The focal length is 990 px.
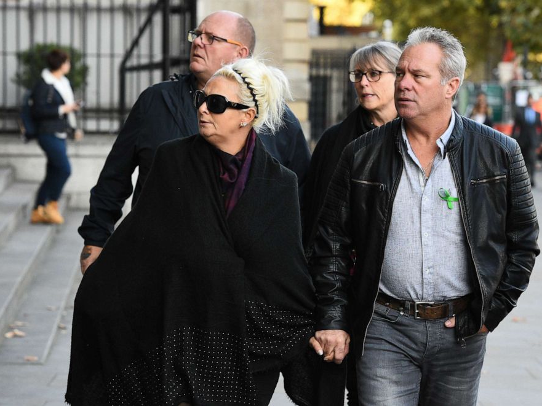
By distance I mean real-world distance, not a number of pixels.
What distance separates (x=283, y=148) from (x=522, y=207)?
1375 millimetres

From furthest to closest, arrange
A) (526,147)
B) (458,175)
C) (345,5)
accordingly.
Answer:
(345,5)
(526,147)
(458,175)

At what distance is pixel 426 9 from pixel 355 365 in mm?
33066

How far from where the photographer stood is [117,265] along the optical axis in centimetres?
343

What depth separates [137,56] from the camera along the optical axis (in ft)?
46.1

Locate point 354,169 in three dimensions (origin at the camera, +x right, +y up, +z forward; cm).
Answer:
(30, 12, 354)

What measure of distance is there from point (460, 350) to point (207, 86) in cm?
130

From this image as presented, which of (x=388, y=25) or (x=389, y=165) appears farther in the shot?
(x=388, y=25)

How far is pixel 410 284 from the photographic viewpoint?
3.44m

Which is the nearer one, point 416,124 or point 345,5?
point 416,124

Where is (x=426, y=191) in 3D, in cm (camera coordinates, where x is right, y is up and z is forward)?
(54, 4, 342)

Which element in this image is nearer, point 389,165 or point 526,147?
point 389,165

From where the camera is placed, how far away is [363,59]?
15.0 ft

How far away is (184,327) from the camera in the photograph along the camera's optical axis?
3.35m

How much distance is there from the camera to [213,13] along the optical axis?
469cm

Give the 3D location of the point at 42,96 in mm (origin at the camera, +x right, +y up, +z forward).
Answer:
(-2568, 1205, 11148)

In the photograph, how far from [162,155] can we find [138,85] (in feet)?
37.0

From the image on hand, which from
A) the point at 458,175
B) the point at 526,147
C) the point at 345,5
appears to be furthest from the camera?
the point at 345,5

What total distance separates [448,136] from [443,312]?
620 mm

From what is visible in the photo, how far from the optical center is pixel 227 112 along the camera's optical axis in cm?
345

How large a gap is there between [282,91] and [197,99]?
310 mm

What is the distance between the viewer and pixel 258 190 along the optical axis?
3.41 m

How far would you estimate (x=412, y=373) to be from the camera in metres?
3.56
